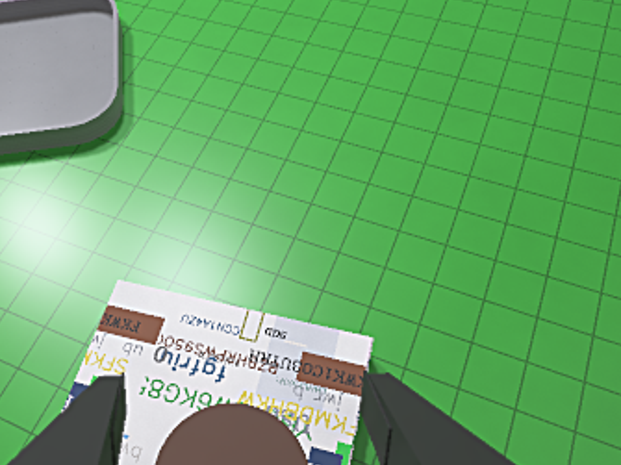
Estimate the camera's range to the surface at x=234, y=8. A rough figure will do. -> Its depth is about 56cm.
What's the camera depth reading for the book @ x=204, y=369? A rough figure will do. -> 35cm, roughly.
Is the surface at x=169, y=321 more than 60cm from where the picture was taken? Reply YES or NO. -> NO
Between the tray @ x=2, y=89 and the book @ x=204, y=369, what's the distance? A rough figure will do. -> Just about 31cm.
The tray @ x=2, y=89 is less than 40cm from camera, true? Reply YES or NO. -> NO
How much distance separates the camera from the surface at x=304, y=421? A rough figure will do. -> Roughly 33cm from the viewpoint.
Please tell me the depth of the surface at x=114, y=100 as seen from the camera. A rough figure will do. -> 47cm from the camera.
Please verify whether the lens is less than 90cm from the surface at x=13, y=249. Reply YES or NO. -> YES
